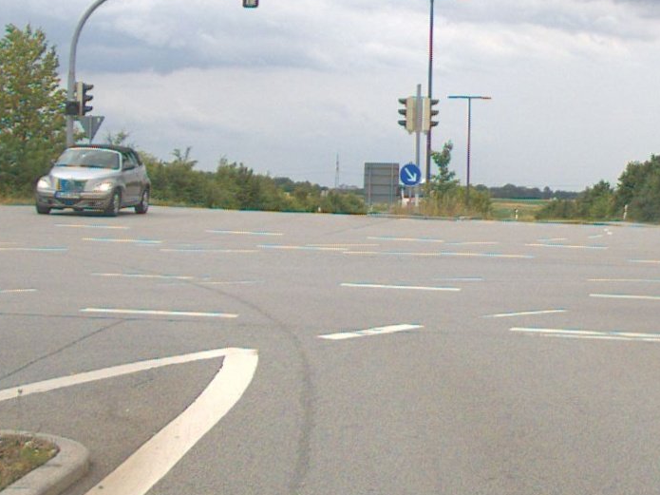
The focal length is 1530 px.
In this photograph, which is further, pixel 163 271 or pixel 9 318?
pixel 163 271

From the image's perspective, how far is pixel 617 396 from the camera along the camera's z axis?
10.3 meters

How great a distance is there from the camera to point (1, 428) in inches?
329

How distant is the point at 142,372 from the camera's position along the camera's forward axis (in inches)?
426

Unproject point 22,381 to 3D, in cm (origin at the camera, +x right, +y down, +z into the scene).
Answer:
(-200, 83, 1048)

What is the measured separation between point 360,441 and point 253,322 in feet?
18.0

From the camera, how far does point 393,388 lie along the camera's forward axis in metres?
10.3

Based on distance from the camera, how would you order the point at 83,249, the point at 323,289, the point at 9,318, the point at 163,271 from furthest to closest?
the point at 83,249 → the point at 163,271 → the point at 323,289 → the point at 9,318

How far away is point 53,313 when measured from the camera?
571 inches

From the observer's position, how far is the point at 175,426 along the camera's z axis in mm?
8875

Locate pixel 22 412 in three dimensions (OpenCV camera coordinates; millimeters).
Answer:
(-1759, 905, 9244)

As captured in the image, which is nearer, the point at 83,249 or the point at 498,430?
the point at 498,430

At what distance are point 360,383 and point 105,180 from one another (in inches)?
972

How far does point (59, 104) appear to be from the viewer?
50.4 meters

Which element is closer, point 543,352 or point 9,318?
point 543,352

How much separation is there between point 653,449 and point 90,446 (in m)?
2.97

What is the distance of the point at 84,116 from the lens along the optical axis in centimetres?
4500

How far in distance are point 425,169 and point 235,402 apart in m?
31.6

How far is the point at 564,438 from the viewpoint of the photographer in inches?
340

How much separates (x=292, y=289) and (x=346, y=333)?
4.11 metres

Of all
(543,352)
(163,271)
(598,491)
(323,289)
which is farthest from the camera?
(163,271)

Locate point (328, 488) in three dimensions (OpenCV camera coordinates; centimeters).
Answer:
(0, 109, 737)

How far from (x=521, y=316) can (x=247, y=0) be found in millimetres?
30845
